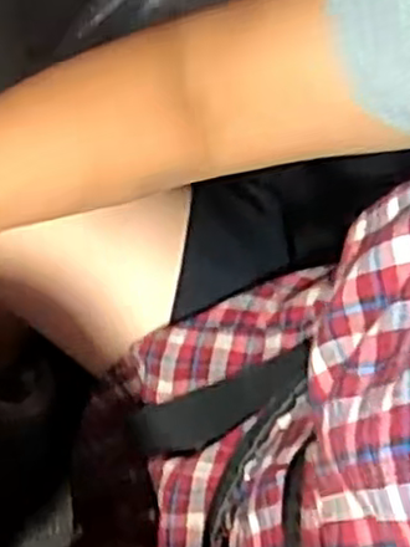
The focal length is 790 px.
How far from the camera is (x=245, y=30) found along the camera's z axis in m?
0.368

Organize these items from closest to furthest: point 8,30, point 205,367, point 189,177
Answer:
1. point 189,177
2. point 205,367
3. point 8,30

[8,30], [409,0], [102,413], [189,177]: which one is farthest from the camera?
[8,30]

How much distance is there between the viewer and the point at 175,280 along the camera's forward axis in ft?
1.680

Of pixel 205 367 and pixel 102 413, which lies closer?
pixel 205 367

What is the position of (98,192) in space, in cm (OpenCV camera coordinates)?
(-5.5, -4.2, 40.7)

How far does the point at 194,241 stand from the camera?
1.695ft

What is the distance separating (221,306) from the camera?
48.4 centimetres

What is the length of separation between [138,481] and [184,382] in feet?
0.499

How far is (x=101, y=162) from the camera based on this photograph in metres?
0.394

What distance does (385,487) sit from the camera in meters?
0.255

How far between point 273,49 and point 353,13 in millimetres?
60

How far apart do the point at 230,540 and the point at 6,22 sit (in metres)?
1.000

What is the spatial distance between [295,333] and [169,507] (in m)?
0.122

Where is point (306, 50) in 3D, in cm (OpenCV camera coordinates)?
(4.6, -10.1, 35.3)

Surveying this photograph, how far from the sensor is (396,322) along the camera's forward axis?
0.898 feet

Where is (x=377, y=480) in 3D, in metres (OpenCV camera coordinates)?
(0.051, 0.061, 0.260)

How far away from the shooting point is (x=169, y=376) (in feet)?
1.604

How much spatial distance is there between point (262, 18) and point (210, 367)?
0.213 meters

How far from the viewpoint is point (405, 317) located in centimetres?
27.0

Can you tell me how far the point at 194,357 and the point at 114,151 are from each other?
148 millimetres

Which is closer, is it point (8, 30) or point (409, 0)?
point (409, 0)

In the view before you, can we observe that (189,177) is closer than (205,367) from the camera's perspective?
Yes
